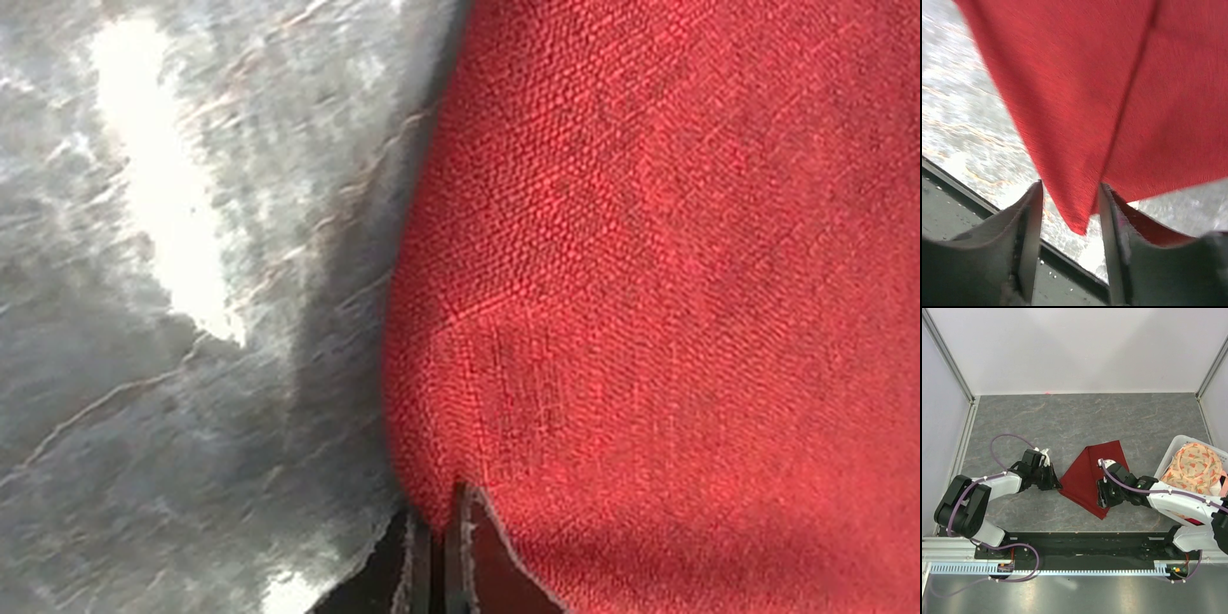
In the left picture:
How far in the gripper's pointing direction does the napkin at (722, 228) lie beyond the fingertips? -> ~2.0 inches.
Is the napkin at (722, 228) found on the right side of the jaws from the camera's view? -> Yes.
